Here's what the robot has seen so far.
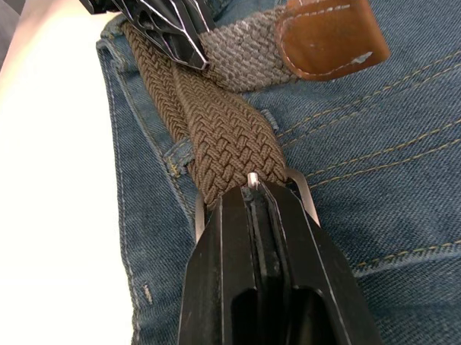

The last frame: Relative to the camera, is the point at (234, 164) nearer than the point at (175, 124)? yes
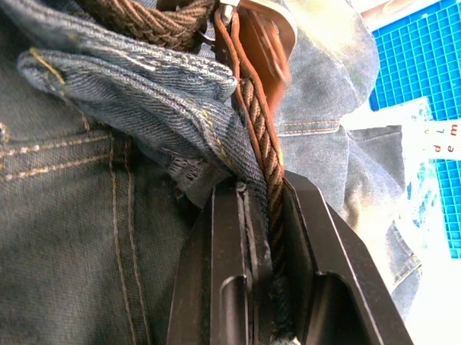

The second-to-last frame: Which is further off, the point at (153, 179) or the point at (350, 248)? the point at (153, 179)
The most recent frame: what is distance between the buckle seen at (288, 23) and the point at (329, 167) 0.134 m
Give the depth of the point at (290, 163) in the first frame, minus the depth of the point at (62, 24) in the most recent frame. 0.051 m
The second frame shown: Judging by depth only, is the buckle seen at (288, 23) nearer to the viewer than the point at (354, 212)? yes
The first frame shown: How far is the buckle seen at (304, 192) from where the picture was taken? 0.093 m
